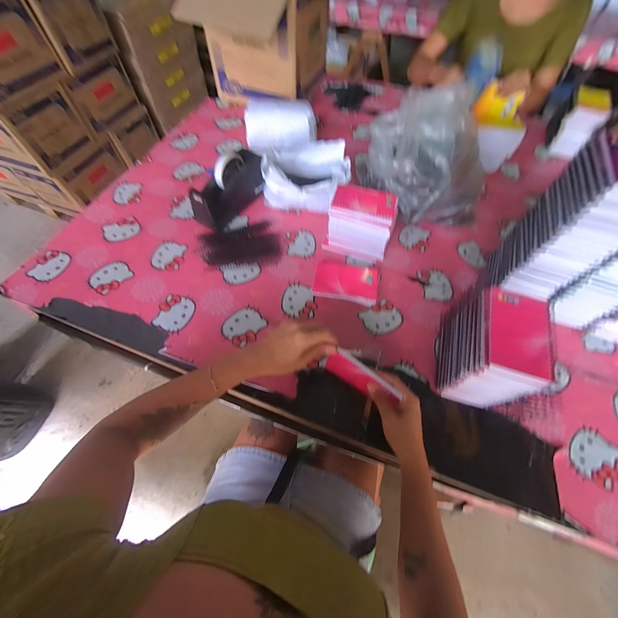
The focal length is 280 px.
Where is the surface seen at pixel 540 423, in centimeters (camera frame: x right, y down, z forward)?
(40.7, 20.2, 49.0)

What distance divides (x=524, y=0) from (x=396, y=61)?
126.9 centimetres

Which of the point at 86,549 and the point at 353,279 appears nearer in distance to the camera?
the point at 86,549

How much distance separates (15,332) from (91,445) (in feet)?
5.496

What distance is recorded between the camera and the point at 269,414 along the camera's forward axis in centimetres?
51.2

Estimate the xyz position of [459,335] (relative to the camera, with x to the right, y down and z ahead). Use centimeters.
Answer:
(25.8, 4.5, 47.8)

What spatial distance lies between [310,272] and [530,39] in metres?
1.150

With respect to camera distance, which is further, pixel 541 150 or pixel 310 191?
pixel 541 150

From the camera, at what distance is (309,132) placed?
2.628ft

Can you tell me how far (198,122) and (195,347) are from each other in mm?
797

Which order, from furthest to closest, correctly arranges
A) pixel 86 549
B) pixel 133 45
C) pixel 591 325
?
pixel 133 45 → pixel 591 325 → pixel 86 549

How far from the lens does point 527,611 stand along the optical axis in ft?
3.487

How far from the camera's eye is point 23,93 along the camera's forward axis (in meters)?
1.322

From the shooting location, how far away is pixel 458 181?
62.8 cm

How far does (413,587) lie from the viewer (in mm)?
368

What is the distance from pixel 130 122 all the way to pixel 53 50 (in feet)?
1.491

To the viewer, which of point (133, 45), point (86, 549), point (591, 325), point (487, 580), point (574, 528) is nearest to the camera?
point (86, 549)

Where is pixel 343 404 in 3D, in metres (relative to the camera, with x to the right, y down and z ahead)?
(0.060, 0.167, 0.492)

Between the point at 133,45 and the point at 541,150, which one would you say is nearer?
the point at 541,150

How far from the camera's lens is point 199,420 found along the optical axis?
4.323 ft

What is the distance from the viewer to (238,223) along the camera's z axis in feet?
2.278

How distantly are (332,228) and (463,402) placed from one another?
0.433m

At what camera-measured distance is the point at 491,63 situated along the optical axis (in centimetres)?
82.4
